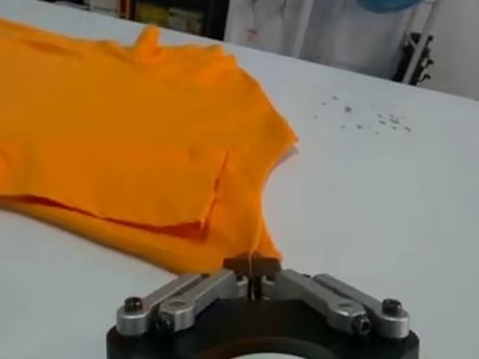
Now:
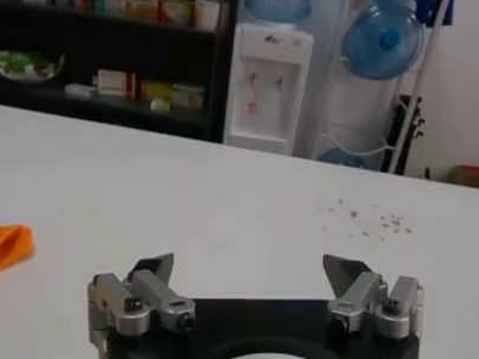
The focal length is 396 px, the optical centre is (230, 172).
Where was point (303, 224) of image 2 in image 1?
[290, 113]
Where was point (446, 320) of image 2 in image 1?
[442, 209]
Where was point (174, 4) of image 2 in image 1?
out of view
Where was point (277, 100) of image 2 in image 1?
[278, 28]
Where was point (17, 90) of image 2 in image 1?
hidden
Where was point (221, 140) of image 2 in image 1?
hidden
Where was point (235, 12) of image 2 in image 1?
out of view
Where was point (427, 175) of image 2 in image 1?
hidden
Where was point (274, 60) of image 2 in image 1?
out of view
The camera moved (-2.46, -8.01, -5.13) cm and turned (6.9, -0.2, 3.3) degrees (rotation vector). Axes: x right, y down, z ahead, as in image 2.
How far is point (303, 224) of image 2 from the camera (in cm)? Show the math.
In image 1: (290, 113)
Lens distortion: small
Without the rotation = (290, 113) rotated by (-6.9, 0.2, -3.3) degrees = (289, 158)
Parallax in y = 158 - 224 = -66 px
Pixels from centre = 158 - 172 = -14 px
Depth = (focal length * move down - pixels from centre * move ahead) / parallax = (396 * (-8.01) - (-14) * (-5.13)) / (-66) = (-3171.96 - 71.82) / (-66) = -3243.78 / (-66) = 49.1 cm
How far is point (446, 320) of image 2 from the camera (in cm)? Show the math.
In image 1: (442, 209)
Lens distortion: small
Without the rotation = (442, 209) rotated by (-6.9, 0.2, -3.3) degrees = (451, 245)
Parallax in y = 245 - 320 = -75 px
Pixels from centre = 245 - 172 = 73 px
Depth = (focal length * move down - pixels from centre * move ahead) / parallax = (396 * (-8.01) - 73 * (-5.13)) / (-75) = (-3171.96 - (-374.49)) / (-75) = -2797.47 / (-75) = 37.3 cm
